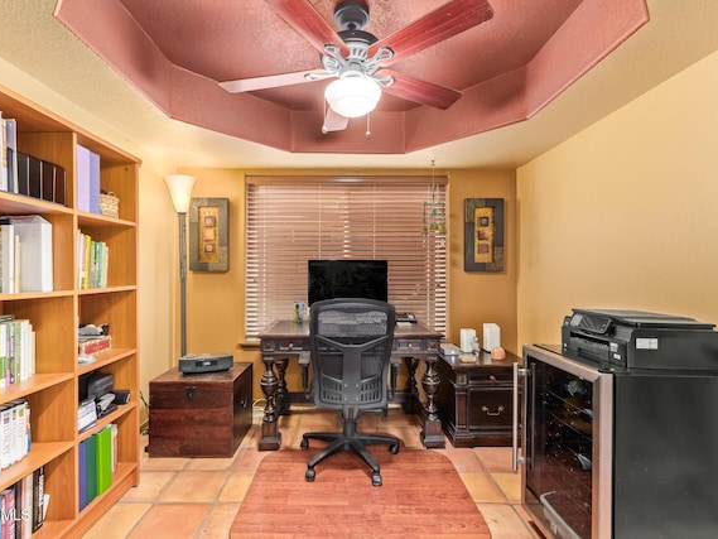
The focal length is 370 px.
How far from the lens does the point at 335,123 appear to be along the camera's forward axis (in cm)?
215

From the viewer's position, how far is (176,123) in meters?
2.22

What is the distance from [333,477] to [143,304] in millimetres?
1893

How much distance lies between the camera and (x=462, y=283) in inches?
134

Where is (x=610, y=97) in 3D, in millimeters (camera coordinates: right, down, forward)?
(1310, -898, 1986)

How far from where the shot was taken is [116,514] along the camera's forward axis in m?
1.91

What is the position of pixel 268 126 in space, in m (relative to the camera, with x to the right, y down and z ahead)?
(-0.66, -1.03, 2.65)

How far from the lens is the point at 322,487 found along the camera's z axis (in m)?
2.20

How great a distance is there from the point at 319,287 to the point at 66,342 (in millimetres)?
1747

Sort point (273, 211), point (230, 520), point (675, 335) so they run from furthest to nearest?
point (273, 211) > point (230, 520) > point (675, 335)

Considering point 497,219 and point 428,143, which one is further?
point 497,219

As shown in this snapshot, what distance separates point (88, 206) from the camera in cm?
178

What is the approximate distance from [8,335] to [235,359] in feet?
6.52

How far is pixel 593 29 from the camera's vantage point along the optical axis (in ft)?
5.28

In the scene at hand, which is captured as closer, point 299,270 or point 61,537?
point 61,537

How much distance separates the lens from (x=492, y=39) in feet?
6.26

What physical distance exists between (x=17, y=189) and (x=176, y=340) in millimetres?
2113

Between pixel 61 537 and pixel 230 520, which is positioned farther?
pixel 230 520

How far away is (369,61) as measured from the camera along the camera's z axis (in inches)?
60.4

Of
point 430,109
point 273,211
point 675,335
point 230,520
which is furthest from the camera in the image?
point 273,211

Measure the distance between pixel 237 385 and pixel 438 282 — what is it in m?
1.95

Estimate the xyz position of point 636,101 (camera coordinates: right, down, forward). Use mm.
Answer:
(1458, -884, 2005)

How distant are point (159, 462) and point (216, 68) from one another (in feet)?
8.37
